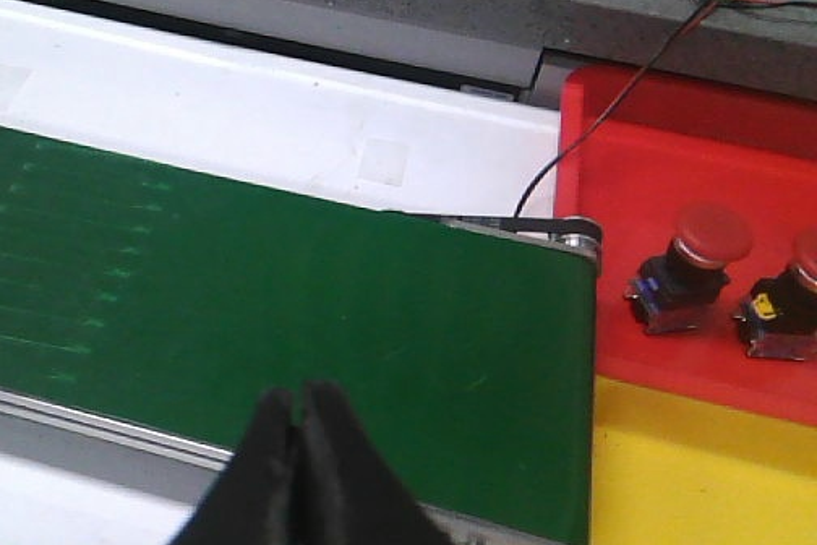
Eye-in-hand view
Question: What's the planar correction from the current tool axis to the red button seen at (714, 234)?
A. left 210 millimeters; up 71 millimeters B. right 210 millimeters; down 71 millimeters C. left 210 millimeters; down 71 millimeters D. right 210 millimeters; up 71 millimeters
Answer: B

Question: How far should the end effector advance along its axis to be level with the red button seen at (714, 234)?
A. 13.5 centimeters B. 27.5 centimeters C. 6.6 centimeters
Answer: B

